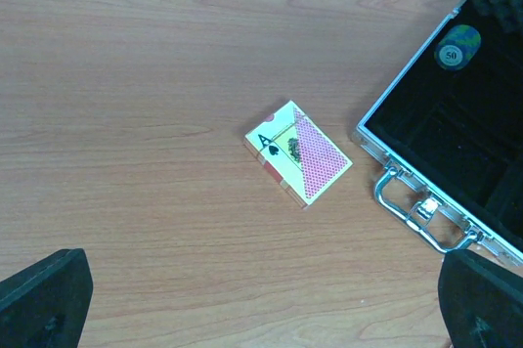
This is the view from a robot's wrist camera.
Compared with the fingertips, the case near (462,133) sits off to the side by 218 millimeters right.
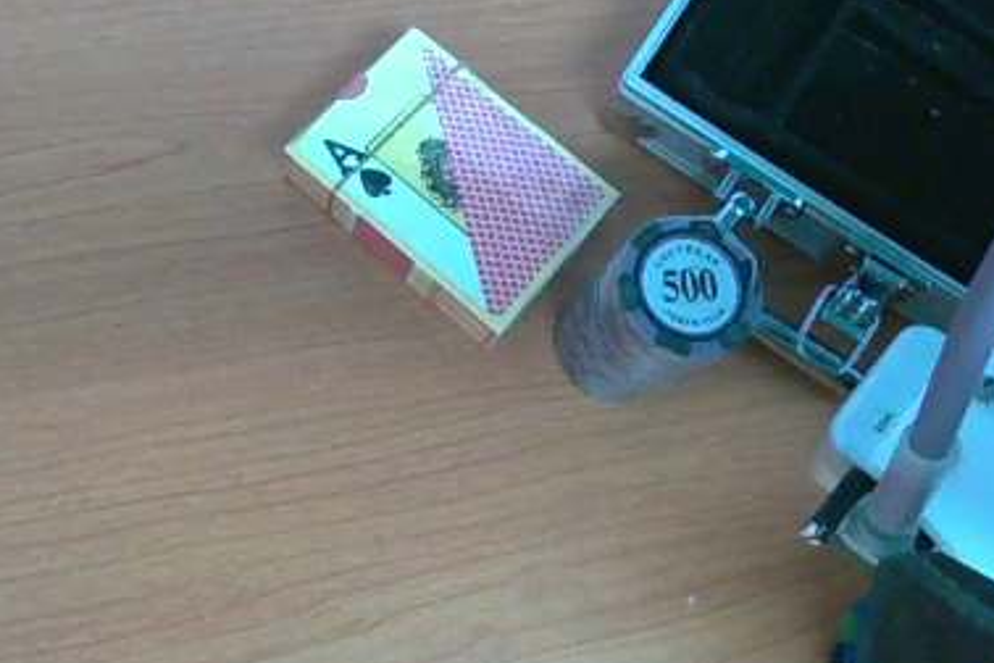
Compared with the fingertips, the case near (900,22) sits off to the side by 187 millimeters right.
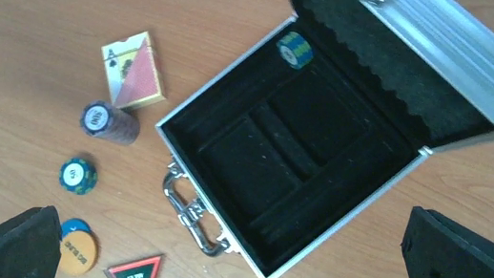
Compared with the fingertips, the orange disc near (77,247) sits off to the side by 180 millimeters left.
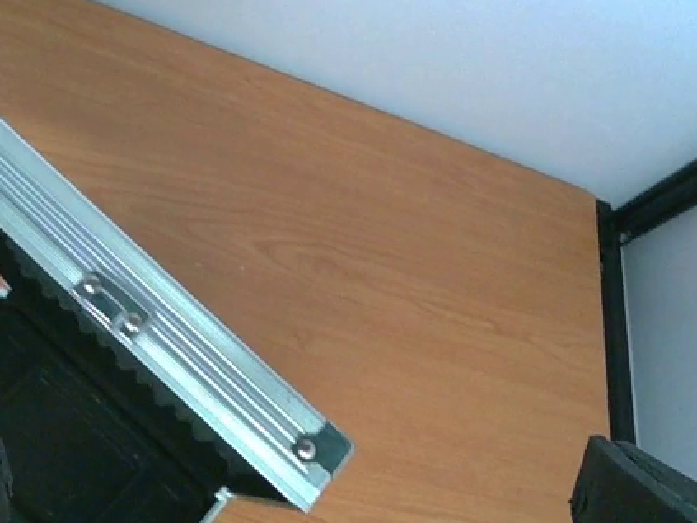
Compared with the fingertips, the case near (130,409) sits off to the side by 108 millimeters left.
